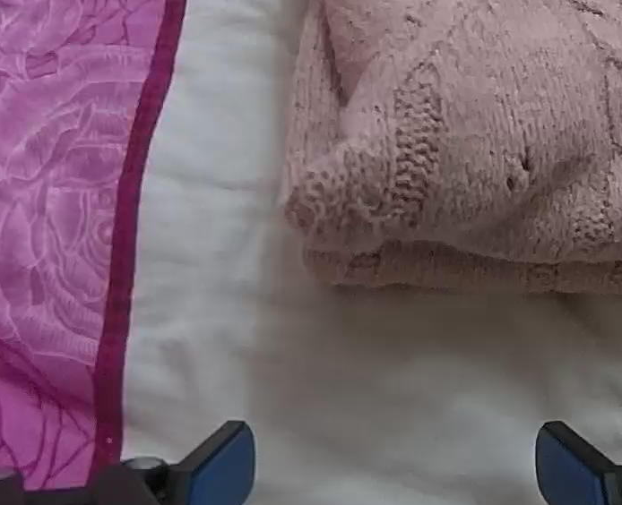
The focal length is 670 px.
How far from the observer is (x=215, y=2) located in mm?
235

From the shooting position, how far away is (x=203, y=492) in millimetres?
106

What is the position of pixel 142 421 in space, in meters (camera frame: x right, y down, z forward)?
(-0.043, 0.042, 0.160)

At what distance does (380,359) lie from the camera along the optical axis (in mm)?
166

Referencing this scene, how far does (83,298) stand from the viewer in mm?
176

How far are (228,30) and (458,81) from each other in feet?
0.401

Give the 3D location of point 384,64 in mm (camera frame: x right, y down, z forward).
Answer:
(14, -38, 132)

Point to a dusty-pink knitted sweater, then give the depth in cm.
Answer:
(619, 80), 13.6 cm

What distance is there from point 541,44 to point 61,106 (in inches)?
6.14

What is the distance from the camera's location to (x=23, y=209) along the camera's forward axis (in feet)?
0.627

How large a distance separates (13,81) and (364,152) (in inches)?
6.39

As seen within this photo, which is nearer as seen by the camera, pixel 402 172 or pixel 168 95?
pixel 402 172

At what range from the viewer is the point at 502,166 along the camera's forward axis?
124mm

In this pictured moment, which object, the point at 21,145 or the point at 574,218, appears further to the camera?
the point at 21,145

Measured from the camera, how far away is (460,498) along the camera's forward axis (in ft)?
0.482

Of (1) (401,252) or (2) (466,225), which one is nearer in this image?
(2) (466,225)

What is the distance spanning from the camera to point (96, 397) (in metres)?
0.162

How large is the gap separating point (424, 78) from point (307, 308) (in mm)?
71
